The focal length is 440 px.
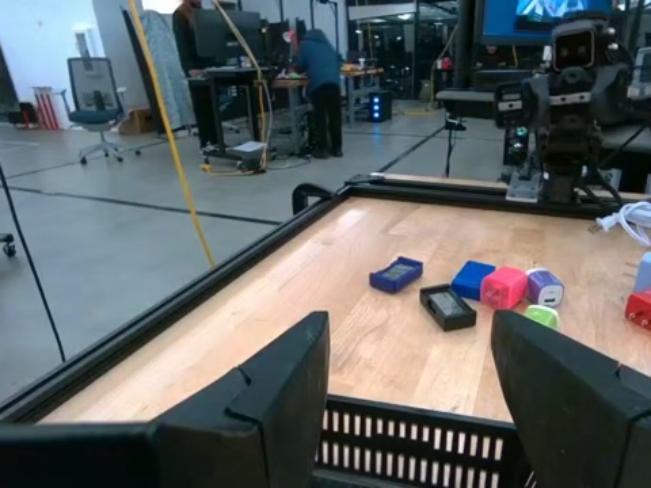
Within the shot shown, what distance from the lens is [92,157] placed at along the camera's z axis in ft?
17.873

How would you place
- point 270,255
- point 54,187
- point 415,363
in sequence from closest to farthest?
point 415,363
point 270,255
point 54,187

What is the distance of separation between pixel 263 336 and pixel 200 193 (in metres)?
3.687

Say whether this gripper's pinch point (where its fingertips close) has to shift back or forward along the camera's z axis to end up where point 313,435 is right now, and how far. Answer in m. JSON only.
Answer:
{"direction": "back", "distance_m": 0.020}

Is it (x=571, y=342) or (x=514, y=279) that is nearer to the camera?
(x=571, y=342)

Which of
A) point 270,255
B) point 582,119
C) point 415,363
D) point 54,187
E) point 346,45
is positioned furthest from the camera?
point 346,45

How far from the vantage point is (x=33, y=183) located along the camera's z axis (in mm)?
4482

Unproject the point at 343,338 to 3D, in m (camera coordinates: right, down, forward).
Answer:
(0.018, 0.090, 0.419)

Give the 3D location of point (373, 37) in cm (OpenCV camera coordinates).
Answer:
(59.4, -252.1, 533.7)

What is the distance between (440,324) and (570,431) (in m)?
0.363

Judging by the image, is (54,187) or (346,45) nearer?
(54,187)

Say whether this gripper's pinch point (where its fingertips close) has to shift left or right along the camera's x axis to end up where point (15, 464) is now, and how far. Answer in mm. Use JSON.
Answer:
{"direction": "left", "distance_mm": 46}

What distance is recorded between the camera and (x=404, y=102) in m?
5.686

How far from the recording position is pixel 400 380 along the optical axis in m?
0.358

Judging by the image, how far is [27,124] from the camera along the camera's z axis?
19.849 feet

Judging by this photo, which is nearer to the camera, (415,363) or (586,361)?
(586,361)

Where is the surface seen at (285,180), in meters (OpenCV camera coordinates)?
(-0.358, -0.580, 4.119)

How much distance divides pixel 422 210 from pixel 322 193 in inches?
6.92

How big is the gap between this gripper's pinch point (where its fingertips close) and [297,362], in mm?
40

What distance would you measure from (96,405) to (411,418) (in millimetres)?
254

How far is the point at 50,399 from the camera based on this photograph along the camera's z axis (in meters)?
0.360

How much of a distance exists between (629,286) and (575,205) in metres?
0.238

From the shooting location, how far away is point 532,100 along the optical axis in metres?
0.500

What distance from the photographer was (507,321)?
0.093m

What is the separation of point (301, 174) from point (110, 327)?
2.630m

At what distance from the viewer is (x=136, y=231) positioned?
3.168m

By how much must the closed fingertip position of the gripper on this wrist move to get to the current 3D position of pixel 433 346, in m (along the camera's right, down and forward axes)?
(0.079, 0.074, 0.288)
